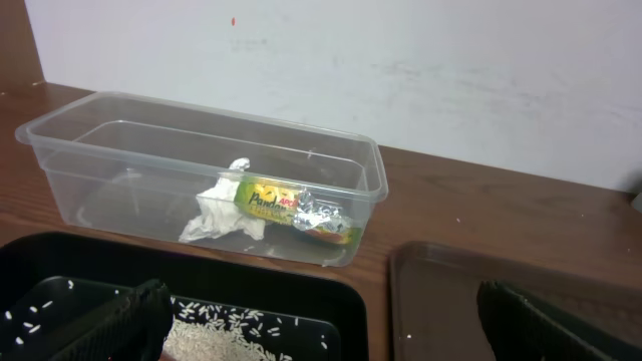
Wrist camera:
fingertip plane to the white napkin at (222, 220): 0.19 meters
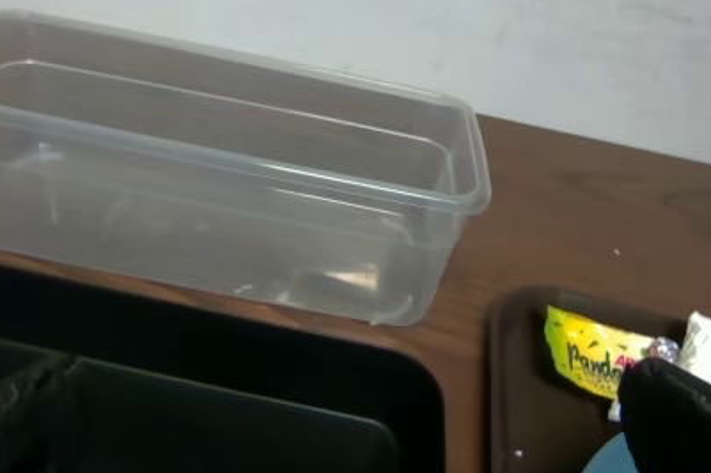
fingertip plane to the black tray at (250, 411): 0.12 meters
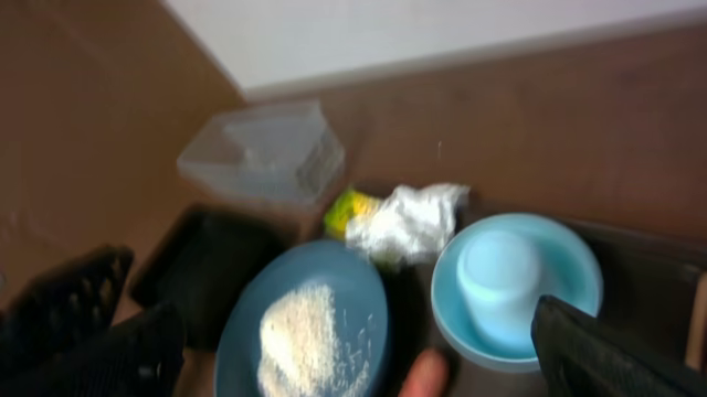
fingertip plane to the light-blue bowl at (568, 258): 0.15 meters
